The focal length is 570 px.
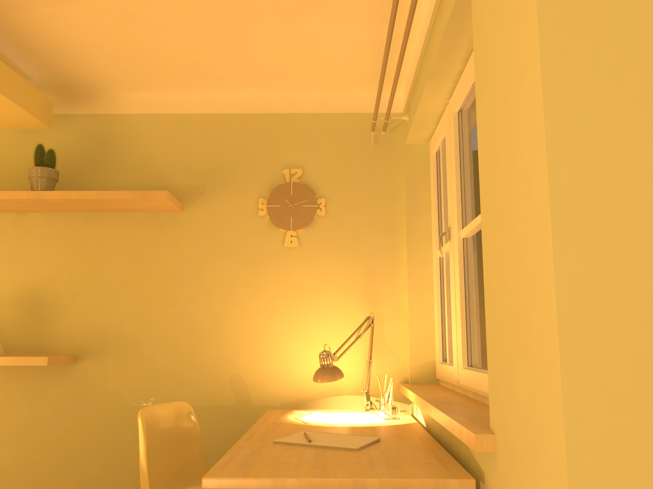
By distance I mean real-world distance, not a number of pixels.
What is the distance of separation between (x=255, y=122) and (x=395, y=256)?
1072 mm

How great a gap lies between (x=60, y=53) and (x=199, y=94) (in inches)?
28.4

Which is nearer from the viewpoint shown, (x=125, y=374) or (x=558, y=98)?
(x=558, y=98)

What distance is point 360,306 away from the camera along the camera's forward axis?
2956mm

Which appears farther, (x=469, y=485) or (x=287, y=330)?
(x=287, y=330)

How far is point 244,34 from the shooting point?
2.52 m

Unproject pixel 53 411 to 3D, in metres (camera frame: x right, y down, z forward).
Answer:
(-1.39, 0.86, 2.89)

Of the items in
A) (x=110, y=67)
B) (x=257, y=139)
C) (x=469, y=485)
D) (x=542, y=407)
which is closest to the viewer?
(x=542, y=407)

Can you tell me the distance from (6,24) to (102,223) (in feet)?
3.44

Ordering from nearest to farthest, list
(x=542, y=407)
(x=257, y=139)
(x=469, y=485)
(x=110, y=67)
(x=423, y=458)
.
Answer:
(x=542, y=407) → (x=469, y=485) → (x=423, y=458) → (x=110, y=67) → (x=257, y=139)

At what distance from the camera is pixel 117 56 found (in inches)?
107

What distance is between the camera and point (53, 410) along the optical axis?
2.89 m

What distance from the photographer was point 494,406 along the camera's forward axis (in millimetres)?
1333

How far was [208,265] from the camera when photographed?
3.00m

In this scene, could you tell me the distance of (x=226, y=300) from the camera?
9.74ft

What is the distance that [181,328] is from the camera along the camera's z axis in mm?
2951

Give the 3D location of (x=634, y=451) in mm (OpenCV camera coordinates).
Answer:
(500, 337, 920)

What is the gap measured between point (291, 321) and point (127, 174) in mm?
1208

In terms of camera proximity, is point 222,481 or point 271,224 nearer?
point 222,481

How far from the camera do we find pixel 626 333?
951 mm

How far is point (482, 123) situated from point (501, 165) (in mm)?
211

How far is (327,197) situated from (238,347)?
3.04 ft

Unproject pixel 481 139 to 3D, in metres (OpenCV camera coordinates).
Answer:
(0.40, -0.27, 1.45)
